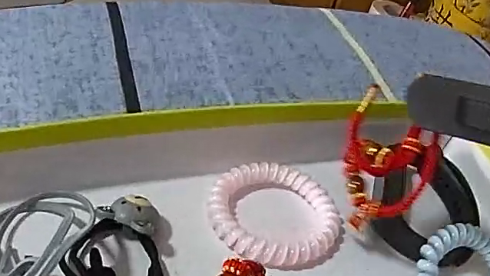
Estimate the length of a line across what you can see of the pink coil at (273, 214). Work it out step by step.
Physical size ≈ 5.5 cm
Endpoints: (212, 190), (338, 241)
Size in pixels = √((338 − 212)² + (241 − 190)²) = 136 px
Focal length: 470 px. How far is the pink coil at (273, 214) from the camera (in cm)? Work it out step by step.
Depth = focal length × physical size / size in pixels = 470 × 5.5 / 136 = 19.0 cm
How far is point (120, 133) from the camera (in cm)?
17.6
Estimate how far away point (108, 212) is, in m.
0.171
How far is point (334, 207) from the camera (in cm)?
19.9
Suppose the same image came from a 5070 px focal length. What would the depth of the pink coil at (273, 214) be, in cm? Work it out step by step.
Depth = focal length × physical size / size in pixels = 5070 × 5.5 / 136 = 205.0 cm
